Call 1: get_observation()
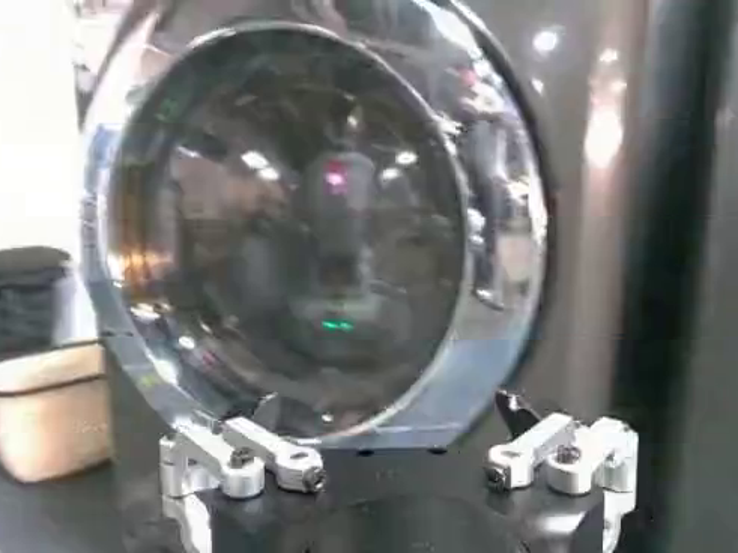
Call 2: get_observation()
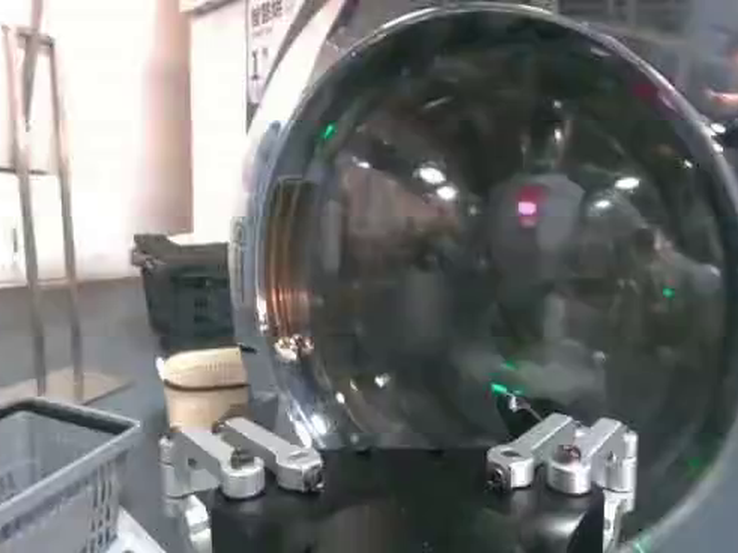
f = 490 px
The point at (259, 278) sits 0.503 m from the camera.
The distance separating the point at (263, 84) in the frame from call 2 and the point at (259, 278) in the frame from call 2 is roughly 0.212 m.
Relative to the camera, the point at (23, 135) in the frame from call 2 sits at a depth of 1.309 m.
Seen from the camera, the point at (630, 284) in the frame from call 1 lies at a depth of 0.456 m.
